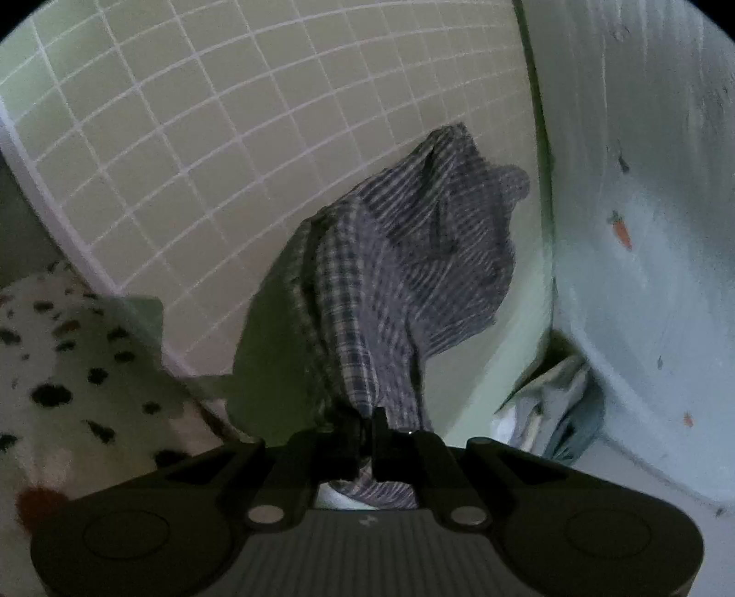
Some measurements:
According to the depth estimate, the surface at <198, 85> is 17.0 centimetres from the camera.
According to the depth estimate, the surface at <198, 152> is 19.3 centimetres from the camera.
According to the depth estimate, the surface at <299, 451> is 8.5 centimetres from the camera.
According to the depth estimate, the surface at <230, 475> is 7.1 centimetres from the camera.
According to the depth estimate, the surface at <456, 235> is 33.5 centimetres from the camera.
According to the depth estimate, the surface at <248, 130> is 21.0 centimetres from the camera.
